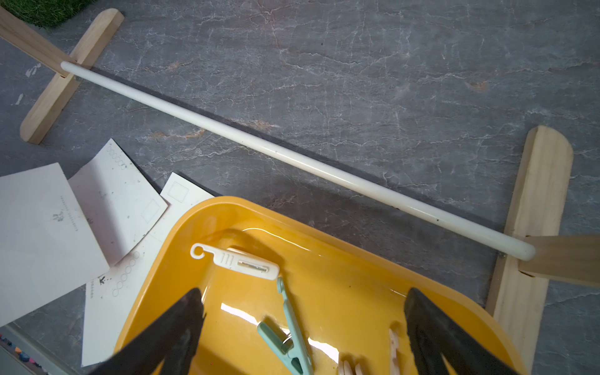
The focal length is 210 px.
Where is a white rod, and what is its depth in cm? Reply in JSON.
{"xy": [486, 236], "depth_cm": 16.8}
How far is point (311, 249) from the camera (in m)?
0.20
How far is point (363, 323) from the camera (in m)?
0.18
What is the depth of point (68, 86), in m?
0.31
